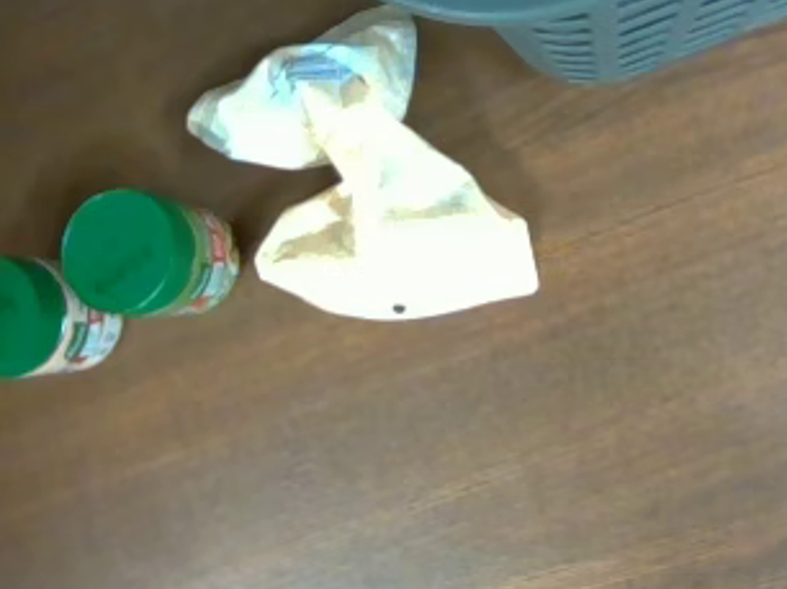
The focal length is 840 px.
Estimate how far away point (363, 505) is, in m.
0.48
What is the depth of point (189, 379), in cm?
50.8
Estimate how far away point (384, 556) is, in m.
0.47
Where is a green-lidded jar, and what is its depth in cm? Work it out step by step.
Location: (150, 258)
Opposite edges: (63, 253), (235, 253)
Span in the image = 235 - 63 = 172 px
True span ~ 9.2 cm
Distance = focal length * true span / span in the image = 840 * 9.2 / 172 = 44.9 cm
